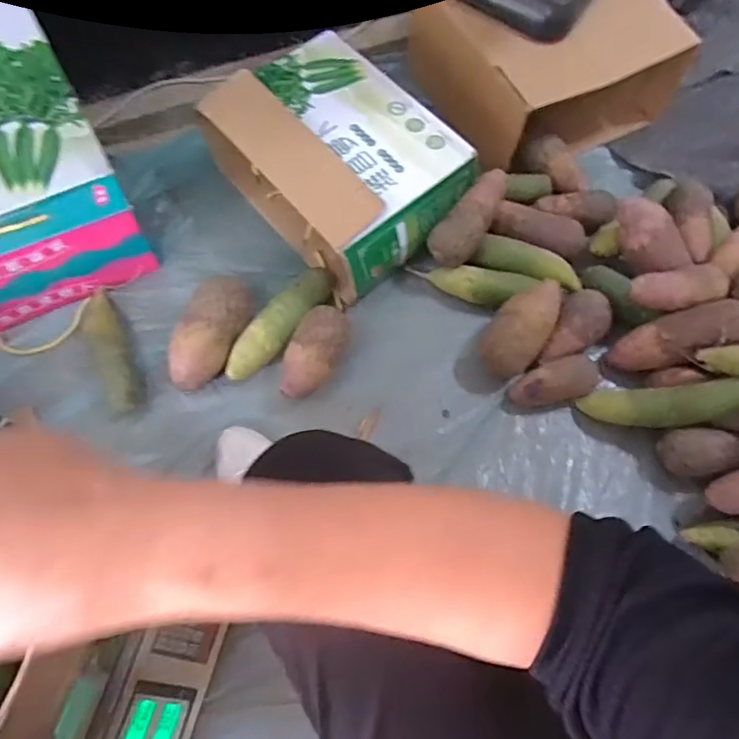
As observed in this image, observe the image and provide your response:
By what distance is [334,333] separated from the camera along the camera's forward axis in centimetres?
78.2

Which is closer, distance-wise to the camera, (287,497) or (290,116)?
(287,497)

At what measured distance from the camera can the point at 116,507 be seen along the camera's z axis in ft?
0.605

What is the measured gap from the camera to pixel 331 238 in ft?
2.481

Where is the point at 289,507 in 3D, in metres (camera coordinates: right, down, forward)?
(-0.029, 0.050, 0.202)

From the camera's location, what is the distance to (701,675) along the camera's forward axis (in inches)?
6.94

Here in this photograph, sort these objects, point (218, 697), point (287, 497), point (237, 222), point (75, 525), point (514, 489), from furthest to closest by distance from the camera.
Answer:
point (237, 222)
point (514, 489)
point (218, 697)
point (287, 497)
point (75, 525)

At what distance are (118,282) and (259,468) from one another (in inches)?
24.99

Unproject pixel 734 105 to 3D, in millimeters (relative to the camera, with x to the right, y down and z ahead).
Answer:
(802, -581, 1216)

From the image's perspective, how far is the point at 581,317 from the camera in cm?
82.2

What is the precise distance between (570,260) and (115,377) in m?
0.697

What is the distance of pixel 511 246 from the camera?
885 mm

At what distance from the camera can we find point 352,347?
81.8 centimetres

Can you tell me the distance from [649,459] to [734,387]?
0.472 feet

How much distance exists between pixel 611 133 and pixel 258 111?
2.182ft

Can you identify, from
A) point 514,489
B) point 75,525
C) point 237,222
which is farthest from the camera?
point 237,222

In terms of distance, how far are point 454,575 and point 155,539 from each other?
11.1 centimetres

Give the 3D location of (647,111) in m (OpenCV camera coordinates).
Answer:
(0.523, -0.485, 1.042)

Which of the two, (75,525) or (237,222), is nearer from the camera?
(75,525)

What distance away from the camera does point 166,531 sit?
18.3 cm

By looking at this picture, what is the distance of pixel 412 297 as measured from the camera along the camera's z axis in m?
0.889

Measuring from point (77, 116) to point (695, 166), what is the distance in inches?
40.46
